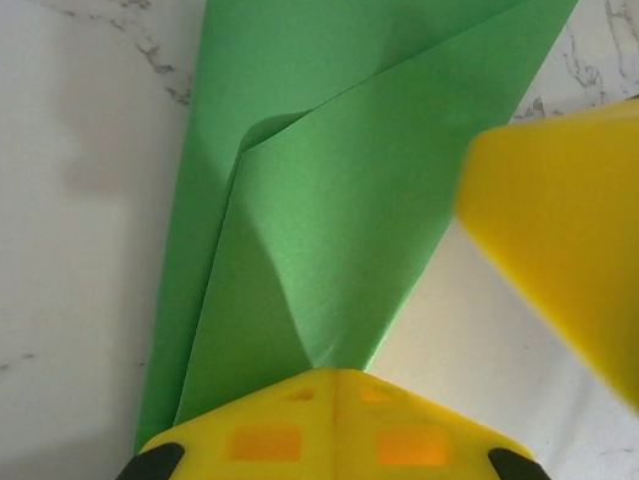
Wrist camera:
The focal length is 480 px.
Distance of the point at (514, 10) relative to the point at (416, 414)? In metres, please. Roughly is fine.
I get 0.10 m.
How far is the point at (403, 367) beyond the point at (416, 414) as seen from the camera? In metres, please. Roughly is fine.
It's 0.03 m deeper.
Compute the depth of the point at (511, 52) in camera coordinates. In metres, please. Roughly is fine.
Around 0.11 m.
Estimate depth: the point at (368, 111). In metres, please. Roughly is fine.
About 0.09 m.
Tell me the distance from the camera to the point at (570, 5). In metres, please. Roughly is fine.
About 0.12 m.
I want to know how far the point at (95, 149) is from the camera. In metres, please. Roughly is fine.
0.07 m or so.
